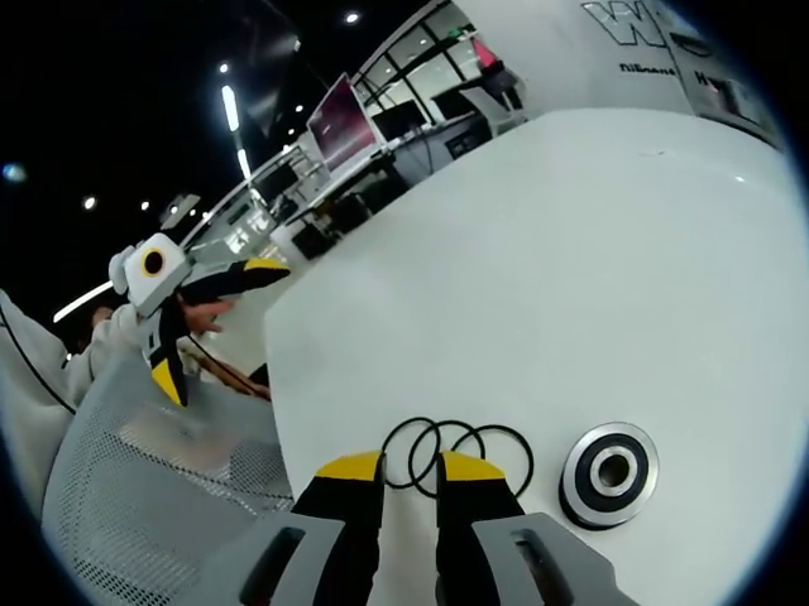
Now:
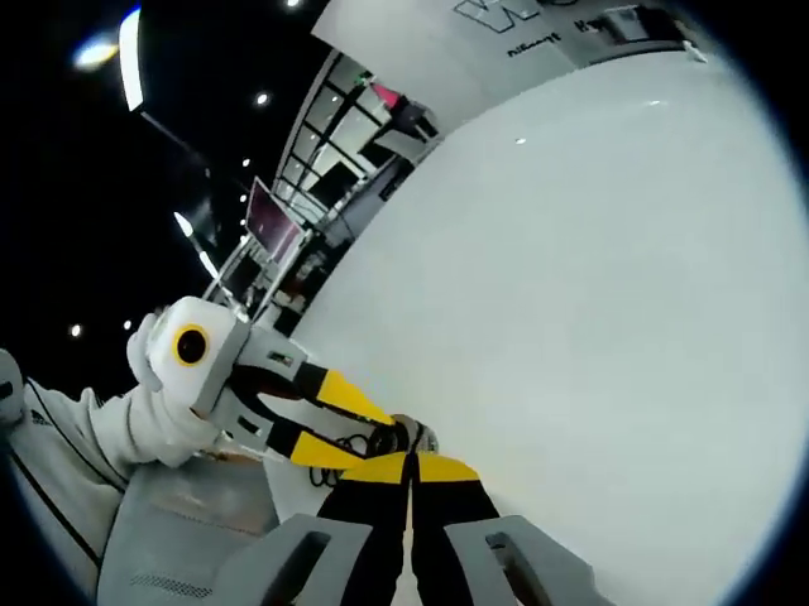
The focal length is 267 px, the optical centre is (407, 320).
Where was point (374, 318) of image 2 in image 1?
[499, 264]
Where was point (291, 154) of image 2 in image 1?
[362, 79]
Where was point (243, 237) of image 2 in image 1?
[286, 147]
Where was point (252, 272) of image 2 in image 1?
[285, 181]
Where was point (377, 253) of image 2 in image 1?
[479, 191]
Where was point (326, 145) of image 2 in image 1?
[400, 82]
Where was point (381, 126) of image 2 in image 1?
[464, 81]
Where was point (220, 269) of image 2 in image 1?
[254, 171]
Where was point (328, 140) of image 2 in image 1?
[403, 77]
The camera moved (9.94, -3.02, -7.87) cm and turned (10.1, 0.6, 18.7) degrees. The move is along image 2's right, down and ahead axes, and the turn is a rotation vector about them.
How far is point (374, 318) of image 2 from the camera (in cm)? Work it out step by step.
Same point in image 1: (499, 264)
Lens distortion: small
With the camera's turn undone = (499, 264) rotated by (-10.1, -0.6, -18.7) degrees = (479, 286)
Parallax in x = 479 - 374 = 105 px
Pixels from centre = 479 - 407 = 72 px
Depth = (focal length * move right - pixels from centre * move ahead) / parallax = (267 * 9.94 - 72 * (-7.87)) / 105 = (2653.98 - (-566.64)) / 105 = 3220.62 / 105 = 30.7 cm
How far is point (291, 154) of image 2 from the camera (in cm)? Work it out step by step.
Same point in image 1: (362, 79)
Lens distortion: too large to triangulate
Depth by eye ≈ 355.5 cm
